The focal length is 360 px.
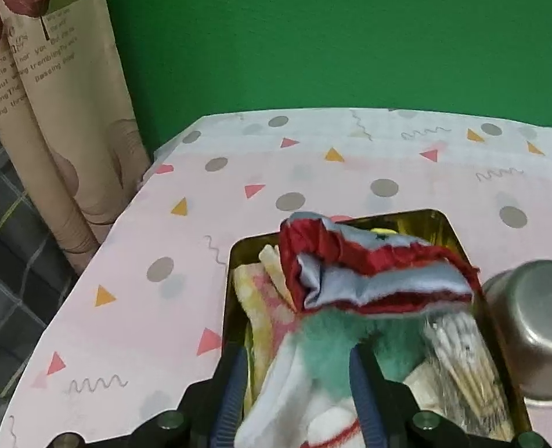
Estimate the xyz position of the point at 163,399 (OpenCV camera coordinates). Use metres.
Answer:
(-0.090, 0.135, 0.243)

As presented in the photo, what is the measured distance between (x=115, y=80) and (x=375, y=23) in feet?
1.358

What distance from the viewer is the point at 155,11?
1.675 ft

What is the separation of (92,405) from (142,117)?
574mm

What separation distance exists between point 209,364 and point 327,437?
0.445 ft

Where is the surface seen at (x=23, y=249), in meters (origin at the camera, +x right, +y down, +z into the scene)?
(-0.530, 0.040, 0.608)

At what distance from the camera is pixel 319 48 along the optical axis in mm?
484

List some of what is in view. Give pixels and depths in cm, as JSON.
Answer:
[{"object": "leaf-print curtain", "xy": [31, 48], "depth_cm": 31.8}, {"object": "steel pot", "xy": [544, 326], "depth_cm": 18.2}, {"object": "pink patterned cloth", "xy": [361, 181], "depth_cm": 38.7}]

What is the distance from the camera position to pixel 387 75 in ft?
1.555

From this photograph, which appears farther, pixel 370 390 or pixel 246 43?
pixel 246 43

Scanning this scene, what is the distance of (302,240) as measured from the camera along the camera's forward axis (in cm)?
16.5

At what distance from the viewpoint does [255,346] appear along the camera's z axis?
0.748 ft

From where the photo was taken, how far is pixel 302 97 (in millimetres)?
543

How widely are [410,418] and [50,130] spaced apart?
494 mm

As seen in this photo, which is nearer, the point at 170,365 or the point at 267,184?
the point at 170,365

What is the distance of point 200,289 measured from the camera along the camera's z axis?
0.319m

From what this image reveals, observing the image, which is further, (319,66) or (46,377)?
(319,66)

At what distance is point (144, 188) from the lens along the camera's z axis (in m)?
0.469
